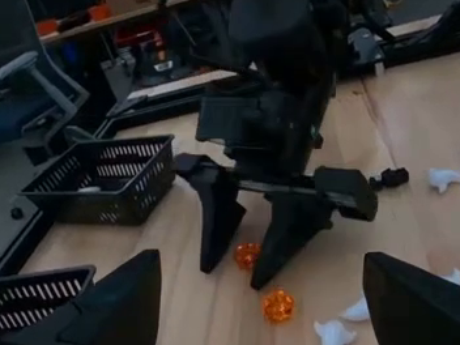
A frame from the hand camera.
distance from camera to the black slotted bin at (x=120, y=169)? In centimetres, please. Roughly is fine.
53cm.

distance from camera to the tiny orange pumpkin trinket at (x=277, y=302)? In centimetres, please. Roughly is fine.
30cm.

7cm of clearance, enough for the black slotted bin at (x=120, y=169)? (yes/no)
No.

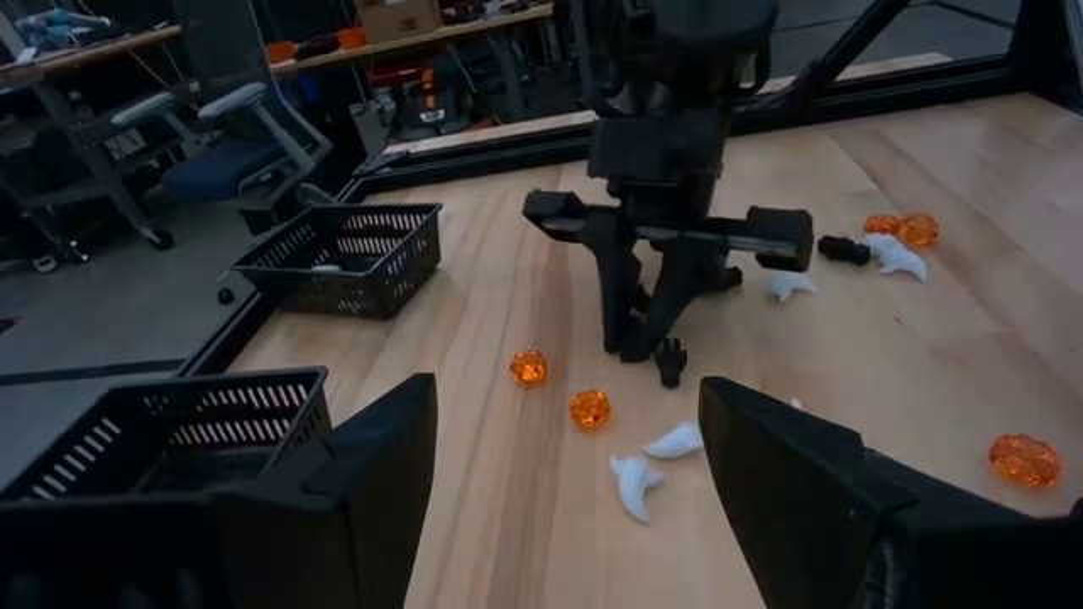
distance from camera to the black slotted bin at (x=335, y=227)? In centimetres, please. Roughly is fine.
53cm.

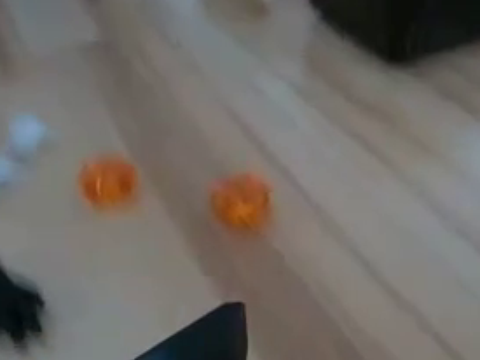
distance from camera to the orange pumpkin at (x=240, y=194)? In centimetres, please. Roughly is fine.
22cm.

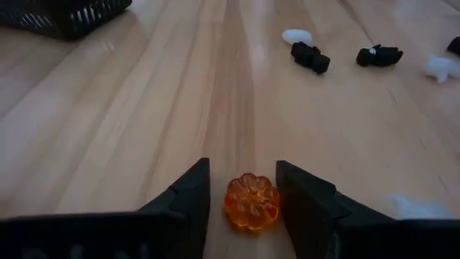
distance from camera to the black slotted bin? In centimetres, please. Roughly is fine.
16cm.

